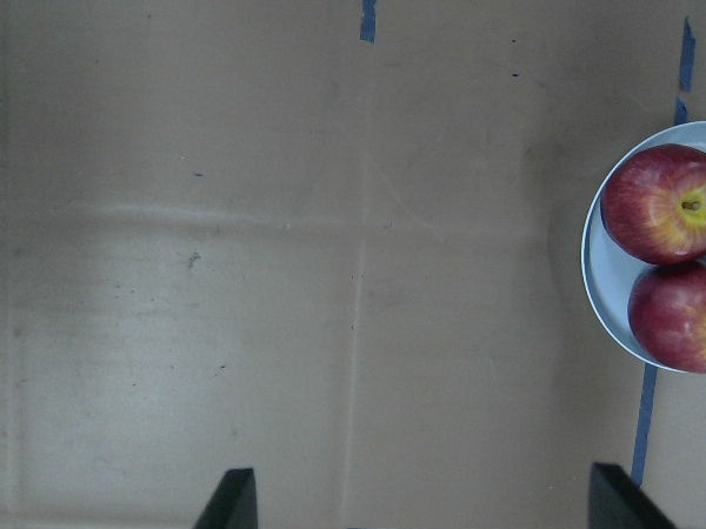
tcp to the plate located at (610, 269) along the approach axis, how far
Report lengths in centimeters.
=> Estimated 25.4 cm.
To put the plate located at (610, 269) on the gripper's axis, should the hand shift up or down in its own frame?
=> To aim directly at the plate located at (610, 269), the end effector must shift, in its own frame, up.
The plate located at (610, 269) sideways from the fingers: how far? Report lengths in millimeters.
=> 158 mm right to line up with the plate located at (610, 269).
